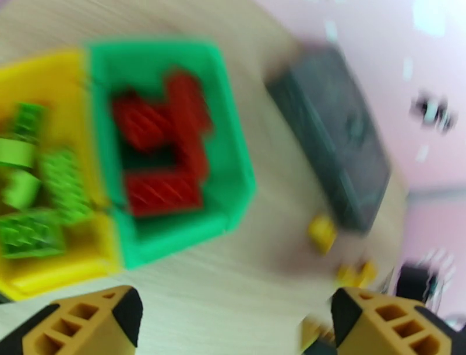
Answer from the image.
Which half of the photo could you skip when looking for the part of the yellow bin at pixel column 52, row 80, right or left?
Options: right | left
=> right
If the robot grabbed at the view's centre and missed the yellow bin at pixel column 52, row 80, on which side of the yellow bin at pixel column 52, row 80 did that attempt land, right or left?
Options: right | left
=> right
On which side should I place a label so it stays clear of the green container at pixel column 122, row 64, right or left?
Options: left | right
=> right
